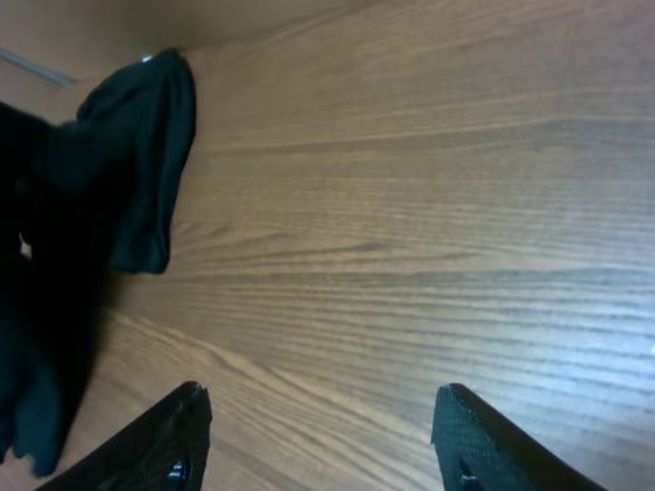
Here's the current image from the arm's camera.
What's the depth to the spot at pixel column 354, row 113?
Answer: 0.417 meters
In this picture, how far from the camera is the spot at pixel column 517, row 388?
Answer: 0.273 meters
How far away does the spot at pixel column 565, row 332 sit from the point where this was shot?
Answer: 0.268 meters
